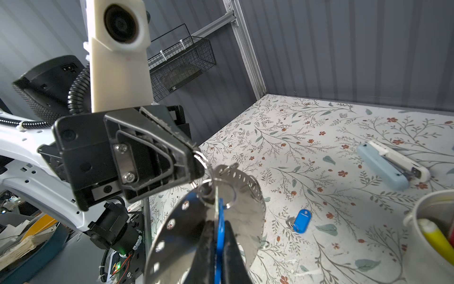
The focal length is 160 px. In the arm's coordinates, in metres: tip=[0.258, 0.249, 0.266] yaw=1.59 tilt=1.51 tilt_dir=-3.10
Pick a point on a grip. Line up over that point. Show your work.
Grip: at (194, 149)
Going straight down, the gripper lands at: (217, 229)
Error right in the picture ≈ 0.009 m, ignoring height (the point only appears left of the landing spot because of the viewpoint)
Error up in the picture ≈ 0.010 m
Picture right, in the arm's axes = (cos(yaw), sin(yaw)) = (cos(1.59), sin(1.59)) = (-0.019, 1.000)
Picture up, in the arm's axes = (-sin(yaw), cos(yaw)) = (-1.000, -0.019)
Move = error right × picture right + error up × picture up = 0.009 × (-0.019, 1.000) + 0.010 × (-1.000, -0.019) = (-0.010, 0.009) m
Target = tip + move = (0.258, 0.249) + (-0.010, 0.009) = (0.248, 0.258) m
Length of the move = √((-0.010)² + 0.009²) = 0.013 m
Lined up before moving (within 0.02 m)? 0.013 < 0.02, so yes
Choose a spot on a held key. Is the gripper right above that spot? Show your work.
Held key: at (219, 221)
Going straight down, the gripper lands at: (217, 229)
Error right in the picture ≈ 0.009 m
Error up in the picture ≈ -0.007 m, ignoring height (the point only appears above the landing spot because of the viewpoint)
Picture right, in the arm's axes = (cos(yaw), sin(yaw)) = (cos(1.59), sin(1.59)) = (-0.019, 1.000)
Picture up, in the arm's axes = (-sin(yaw), cos(yaw)) = (-1.000, -0.019)
Move = error right × picture right + error up × picture up = 0.009 × (-0.019, 1.000) + (-0.007) × (-1.000, -0.019) = (0.007, 0.009) m
Target = tip + move = (0.258, 0.249) + (0.007, 0.009) = (0.265, 0.258) m
Length of the move = √(0.007² + 0.009²) = 0.011 m
Lined up (within 0.02 m)? 0.011 < 0.02, so yes
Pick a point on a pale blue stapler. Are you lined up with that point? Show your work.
Pale blue stapler: at (383, 165)
Going straight down, the gripper lands at: (217, 229)
Error right in the picture ≈ 0.244 m
Error up in the picture ≈ 0.173 m
Picture right, in the arm's axes = (cos(yaw), sin(yaw)) = (cos(1.59), sin(1.59)) = (-0.019, 1.000)
Picture up, in the arm's axes = (-sin(yaw), cos(yaw)) = (-1.000, -0.019)
Move = error right × picture right + error up × picture up = 0.244 × (-0.019, 1.000) + 0.173 × (-1.000, -0.019) = (-0.178, 0.241) m
Target = tip + move = (0.258, 0.249) + (-0.178, 0.241) = (0.080, 0.490) m
Length of the move = √((-0.178)² + 0.241²) = 0.300 m
Lined up (within 0.02 m)? 0.300 ≥ 0.02, so no
